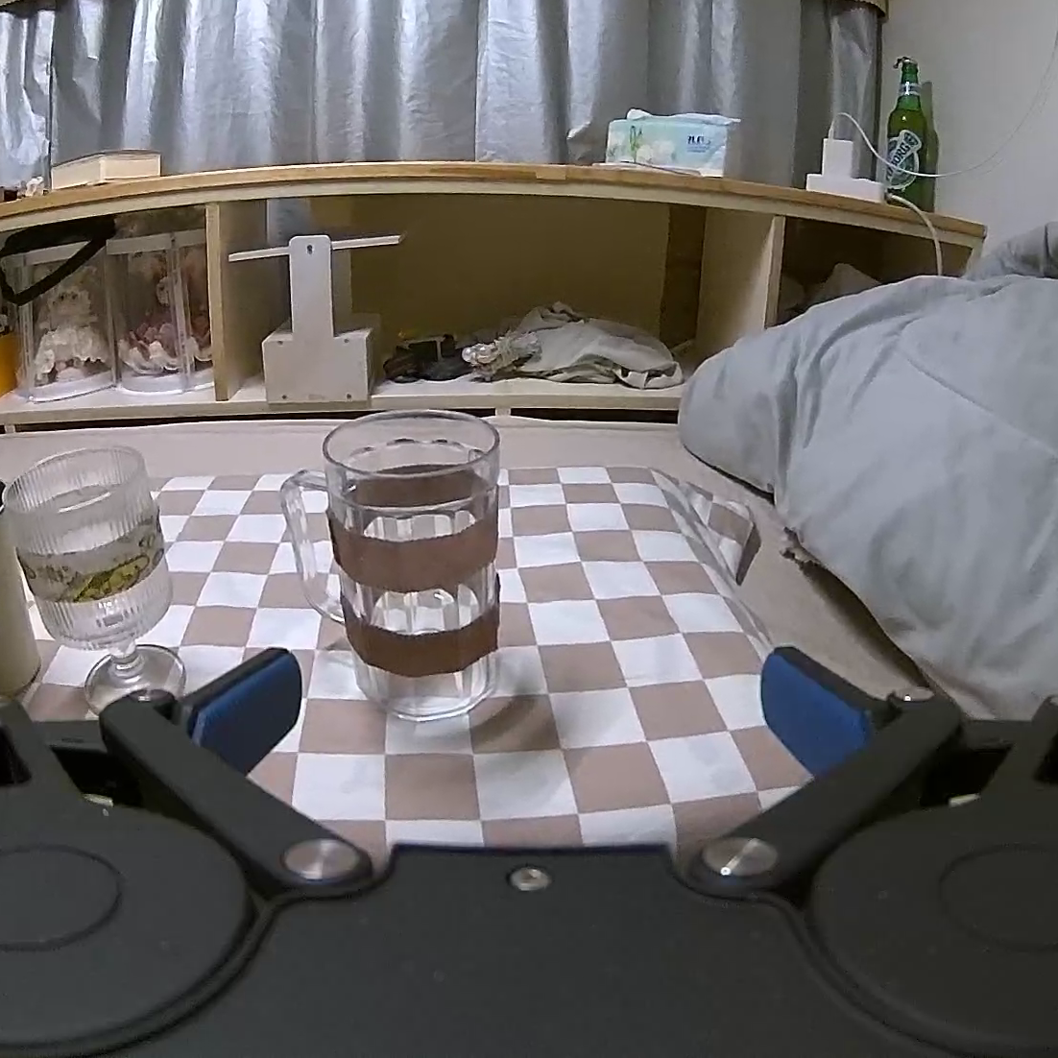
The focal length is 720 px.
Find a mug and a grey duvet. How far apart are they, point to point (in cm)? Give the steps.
Mug: pixel (412, 483), depth ~ 27.4 cm
Grey duvet: pixel (1036, 457), depth ~ 38.7 cm
Offset in the image plane ~ 37.6 cm
Depth offset = 38.7 - 27.4 = 11.3 cm
Straight-line distance = sqrt(offset in the image plane**2 + depth offset**2) = sqrt(37.6**2 + 11.3**2) = 39.3 cm
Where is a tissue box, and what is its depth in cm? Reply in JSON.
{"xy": [684, 141], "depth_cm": 86.4}
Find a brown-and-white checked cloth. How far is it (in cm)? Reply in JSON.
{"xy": [619, 726], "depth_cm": 31.5}
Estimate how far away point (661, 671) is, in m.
0.35
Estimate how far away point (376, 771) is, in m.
0.28
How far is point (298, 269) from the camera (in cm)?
75.9
